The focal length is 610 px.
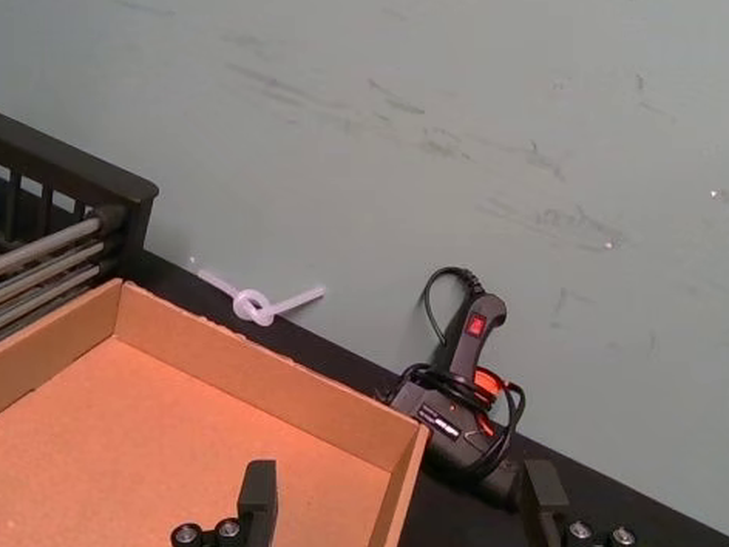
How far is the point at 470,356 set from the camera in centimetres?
37.8

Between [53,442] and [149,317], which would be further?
[149,317]

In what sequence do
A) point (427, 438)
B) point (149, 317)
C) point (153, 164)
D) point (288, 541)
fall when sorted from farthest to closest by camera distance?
point (153, 164) > point (149, 317) > point (427, 438) > point (288, 541)

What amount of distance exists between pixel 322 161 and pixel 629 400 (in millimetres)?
264

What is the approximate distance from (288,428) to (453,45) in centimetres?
24.9

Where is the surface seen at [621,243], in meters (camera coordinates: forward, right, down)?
(0.372, 0.159, -0.019)

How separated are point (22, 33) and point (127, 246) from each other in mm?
214

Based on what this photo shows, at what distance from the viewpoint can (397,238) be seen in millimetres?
417

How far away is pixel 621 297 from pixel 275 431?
231 millimetres

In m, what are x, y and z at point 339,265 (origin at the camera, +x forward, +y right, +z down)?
(0.437, -0.018, -0.006)

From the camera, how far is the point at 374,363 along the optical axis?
45.3 cm

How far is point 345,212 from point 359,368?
114 mm

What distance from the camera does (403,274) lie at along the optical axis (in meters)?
0.424

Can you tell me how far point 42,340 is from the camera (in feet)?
1.020

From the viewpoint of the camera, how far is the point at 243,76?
41.4cm

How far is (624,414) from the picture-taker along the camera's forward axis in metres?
0.407

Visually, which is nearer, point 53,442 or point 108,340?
point 53,442

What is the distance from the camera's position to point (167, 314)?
1.194 feet

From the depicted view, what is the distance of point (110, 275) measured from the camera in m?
0.374

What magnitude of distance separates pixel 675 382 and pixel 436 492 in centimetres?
17.5

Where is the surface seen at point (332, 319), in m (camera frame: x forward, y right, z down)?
(0.453, -0.023, 0.034)

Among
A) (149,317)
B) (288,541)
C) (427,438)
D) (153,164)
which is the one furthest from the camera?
(153,164)
